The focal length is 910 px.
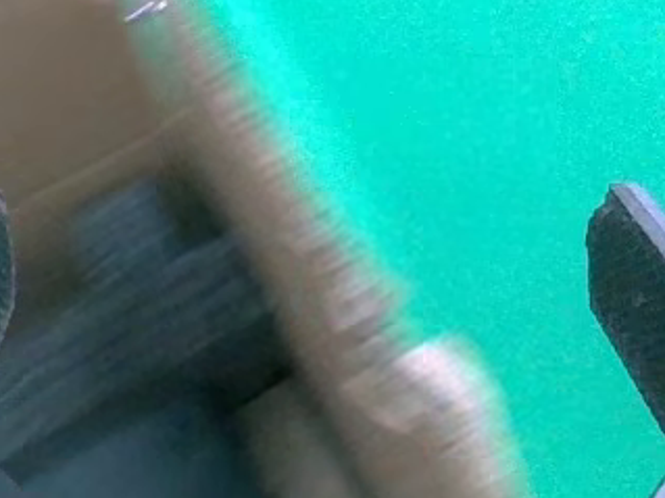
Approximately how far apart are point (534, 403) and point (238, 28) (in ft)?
0.74

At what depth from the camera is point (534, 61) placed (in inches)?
17.97

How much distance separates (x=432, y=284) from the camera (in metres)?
0.43

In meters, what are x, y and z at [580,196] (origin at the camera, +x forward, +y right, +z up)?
(0.444, 0.116, 0.026)

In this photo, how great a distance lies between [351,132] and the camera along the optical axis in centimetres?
44.1

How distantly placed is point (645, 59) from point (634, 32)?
15 millimetres

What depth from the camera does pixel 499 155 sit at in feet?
1.46

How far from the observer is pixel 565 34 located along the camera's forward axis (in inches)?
18.13

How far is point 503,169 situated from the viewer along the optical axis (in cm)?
44.4

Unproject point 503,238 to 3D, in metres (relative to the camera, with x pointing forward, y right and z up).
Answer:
(0.437, 0.079, 0.006)

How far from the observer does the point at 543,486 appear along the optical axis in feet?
1.37

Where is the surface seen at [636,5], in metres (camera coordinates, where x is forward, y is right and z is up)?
(0.467, 0.153, 0.124)

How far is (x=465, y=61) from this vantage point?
1.486 ft

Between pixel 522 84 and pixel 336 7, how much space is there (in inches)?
3.92

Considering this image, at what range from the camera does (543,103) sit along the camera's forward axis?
0.45 meters
